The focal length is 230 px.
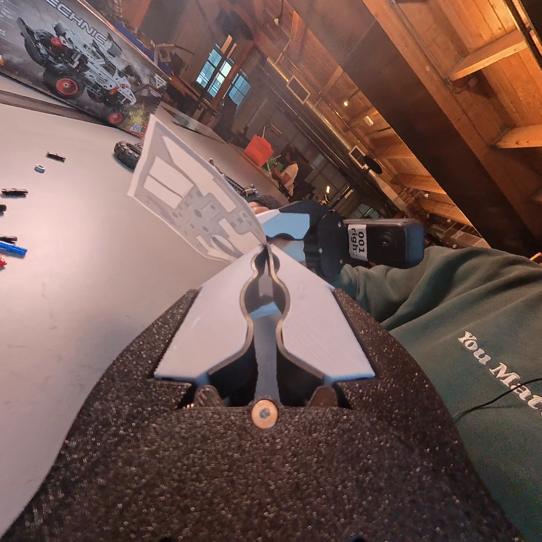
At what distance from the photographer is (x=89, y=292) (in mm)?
180

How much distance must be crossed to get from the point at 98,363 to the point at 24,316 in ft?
0.169

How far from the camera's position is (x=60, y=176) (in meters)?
0.255

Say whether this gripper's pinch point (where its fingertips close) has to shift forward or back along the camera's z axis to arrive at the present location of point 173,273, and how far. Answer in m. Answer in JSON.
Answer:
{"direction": "forward", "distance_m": 0.113}

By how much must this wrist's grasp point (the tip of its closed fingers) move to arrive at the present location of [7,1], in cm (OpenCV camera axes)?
(-32.8, -32.1, 13.0)

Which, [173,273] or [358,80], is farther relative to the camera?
[358,80]

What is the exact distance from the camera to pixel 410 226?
0.194 m

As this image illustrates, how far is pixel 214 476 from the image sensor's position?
0.141 ft

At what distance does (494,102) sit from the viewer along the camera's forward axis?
3184 mm

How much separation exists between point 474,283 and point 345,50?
4.460 m

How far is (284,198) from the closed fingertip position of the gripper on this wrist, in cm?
147.6

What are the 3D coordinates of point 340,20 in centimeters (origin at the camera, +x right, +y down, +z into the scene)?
(96.6, -347.5, 315.8)

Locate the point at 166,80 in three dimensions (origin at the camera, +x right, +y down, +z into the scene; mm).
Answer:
(-217, -397, 474)

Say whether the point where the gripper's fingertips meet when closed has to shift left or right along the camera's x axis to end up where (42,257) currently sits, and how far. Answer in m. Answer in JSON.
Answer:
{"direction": "left", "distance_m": 0.176}

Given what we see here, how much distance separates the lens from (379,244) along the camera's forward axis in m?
0.223

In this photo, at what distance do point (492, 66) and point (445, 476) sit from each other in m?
4.707

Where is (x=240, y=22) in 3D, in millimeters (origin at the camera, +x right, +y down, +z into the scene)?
(-572, -4739, 4330)

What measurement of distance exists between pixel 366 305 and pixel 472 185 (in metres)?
4.842

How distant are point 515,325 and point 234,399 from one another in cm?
30.3

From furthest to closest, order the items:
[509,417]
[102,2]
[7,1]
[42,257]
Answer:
[102,2], [7,1], [509,417], [42,257]

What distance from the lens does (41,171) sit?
23.8 cm

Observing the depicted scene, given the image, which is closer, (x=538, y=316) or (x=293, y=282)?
(x=293, y=282)

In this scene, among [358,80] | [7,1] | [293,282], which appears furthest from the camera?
[358,80]

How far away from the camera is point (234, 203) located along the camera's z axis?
0.441 ft

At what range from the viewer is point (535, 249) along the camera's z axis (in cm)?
411.3

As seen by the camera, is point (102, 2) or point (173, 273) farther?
point (102, 2)

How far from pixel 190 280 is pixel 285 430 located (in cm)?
25.2
